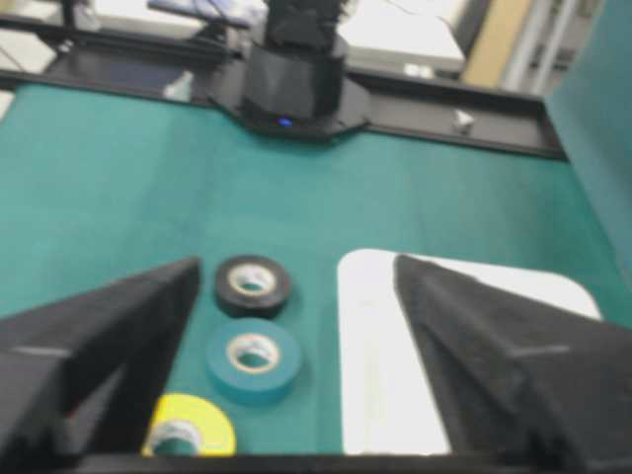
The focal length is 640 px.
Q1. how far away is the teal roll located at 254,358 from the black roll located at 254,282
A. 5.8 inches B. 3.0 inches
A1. B

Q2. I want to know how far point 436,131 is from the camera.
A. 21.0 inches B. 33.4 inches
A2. B

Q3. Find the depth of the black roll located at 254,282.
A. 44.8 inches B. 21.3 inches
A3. B

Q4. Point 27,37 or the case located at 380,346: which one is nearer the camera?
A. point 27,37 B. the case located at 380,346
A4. B

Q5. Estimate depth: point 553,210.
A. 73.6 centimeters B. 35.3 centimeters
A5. A

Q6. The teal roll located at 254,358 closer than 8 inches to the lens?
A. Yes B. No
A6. B

